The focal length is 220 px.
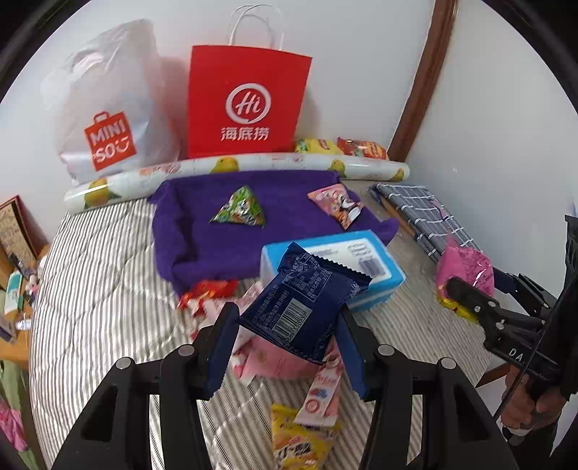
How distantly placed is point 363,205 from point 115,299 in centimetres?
40.9

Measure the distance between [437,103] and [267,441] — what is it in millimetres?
909

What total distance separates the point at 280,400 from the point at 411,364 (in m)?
0.16

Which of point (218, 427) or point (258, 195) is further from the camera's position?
point (258, 195)

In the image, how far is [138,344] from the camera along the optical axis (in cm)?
18.4

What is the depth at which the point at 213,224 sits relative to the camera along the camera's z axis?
32.0cm

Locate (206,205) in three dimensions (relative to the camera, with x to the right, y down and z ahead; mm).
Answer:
(-130, -76, 348)

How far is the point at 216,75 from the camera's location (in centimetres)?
27.5

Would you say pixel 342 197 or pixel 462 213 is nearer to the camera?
pixel 342 197

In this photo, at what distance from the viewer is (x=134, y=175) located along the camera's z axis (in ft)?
0.99

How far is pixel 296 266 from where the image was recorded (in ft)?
0.35

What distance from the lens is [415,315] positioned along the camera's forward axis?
273 millimetres

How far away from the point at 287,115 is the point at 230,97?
0.12m

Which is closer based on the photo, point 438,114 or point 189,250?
point 189,250

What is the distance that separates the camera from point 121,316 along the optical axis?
198 mm

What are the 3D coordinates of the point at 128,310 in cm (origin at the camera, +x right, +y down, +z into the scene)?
(-18.2, 6.9, 20.7)

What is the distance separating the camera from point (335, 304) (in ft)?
0.34

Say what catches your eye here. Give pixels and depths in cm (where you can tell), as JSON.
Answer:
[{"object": "yellow packet", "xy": [300, 437], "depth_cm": 13.0}, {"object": "red bag", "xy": [247, 101], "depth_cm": 33.6}, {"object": "purple cloth", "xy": [217, 239], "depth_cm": 30.3}, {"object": "white bag", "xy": [108, 108]}, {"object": "striped bed", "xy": [101, 289], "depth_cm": 21.2}, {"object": "navy pack", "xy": [302, 307], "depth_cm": 10.4}]
